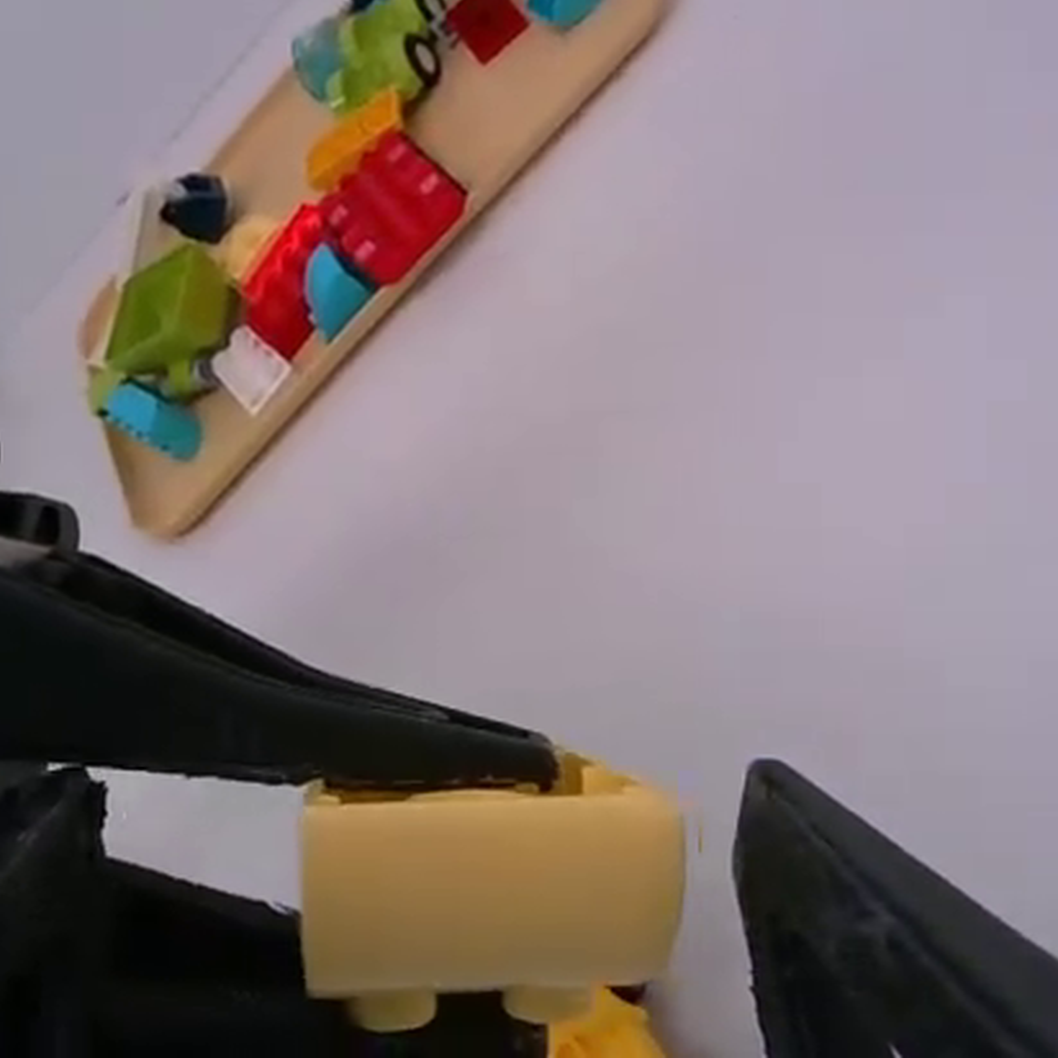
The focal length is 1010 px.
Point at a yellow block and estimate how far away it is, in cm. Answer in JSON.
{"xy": [489, 889], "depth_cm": 8.7}
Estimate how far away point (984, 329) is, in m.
0.296
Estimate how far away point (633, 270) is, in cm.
40.0
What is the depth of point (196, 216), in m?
0.625
